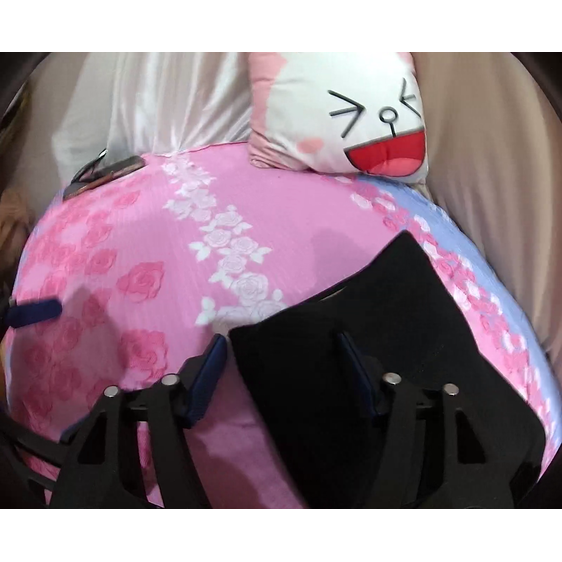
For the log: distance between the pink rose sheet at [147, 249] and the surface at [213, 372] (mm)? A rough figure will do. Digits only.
150
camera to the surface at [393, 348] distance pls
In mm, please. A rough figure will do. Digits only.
125
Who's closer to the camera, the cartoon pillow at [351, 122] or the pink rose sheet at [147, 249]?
pink rose sheet
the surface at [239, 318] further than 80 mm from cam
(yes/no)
yes
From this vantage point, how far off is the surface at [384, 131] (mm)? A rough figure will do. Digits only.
236
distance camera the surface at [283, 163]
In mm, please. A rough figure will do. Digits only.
294
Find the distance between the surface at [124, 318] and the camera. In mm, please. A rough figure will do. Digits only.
133
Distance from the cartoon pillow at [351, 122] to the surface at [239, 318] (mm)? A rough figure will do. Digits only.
290
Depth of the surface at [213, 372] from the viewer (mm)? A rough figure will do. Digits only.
92
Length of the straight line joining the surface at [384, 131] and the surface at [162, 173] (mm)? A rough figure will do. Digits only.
354
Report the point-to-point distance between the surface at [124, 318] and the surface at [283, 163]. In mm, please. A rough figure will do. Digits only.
289
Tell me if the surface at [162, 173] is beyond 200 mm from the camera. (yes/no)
yes
